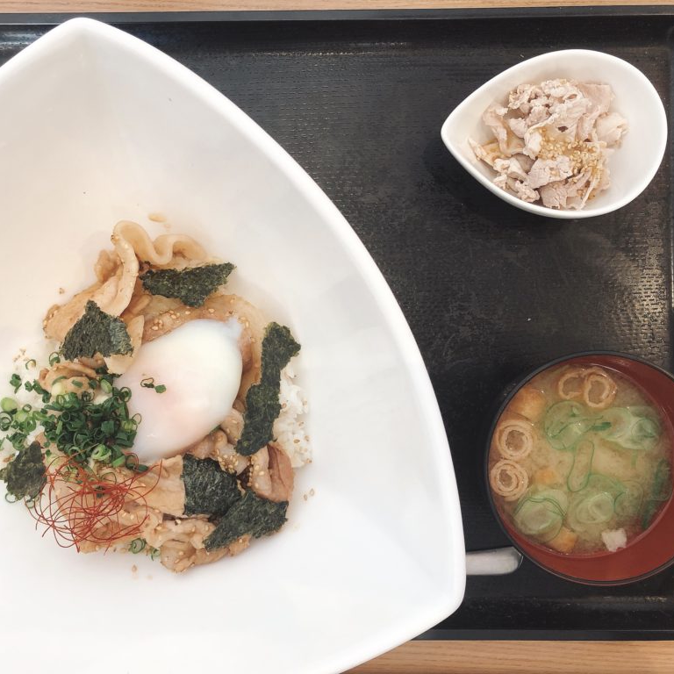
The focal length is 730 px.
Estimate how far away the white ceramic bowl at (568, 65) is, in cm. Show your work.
Edge pixels: (440, 134), (668, 134)
Physical size ≈ 11.8 cm
Size in the image = 668 − 440 = 228 px
Distance from the camera = focal length × physical size / size in the image = 730 × 11.8 / 228 = 37.8 cm
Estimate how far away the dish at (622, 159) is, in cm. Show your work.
Edge pixels: (440, 134), (668, 134)
Physical size ≈ 11.8 cm
Size in the image = 668 − 440 = 228 px
Distance from the camera = focal length × physical size / size in the image = 730 × 11.8 / 228 = 37.8 cm
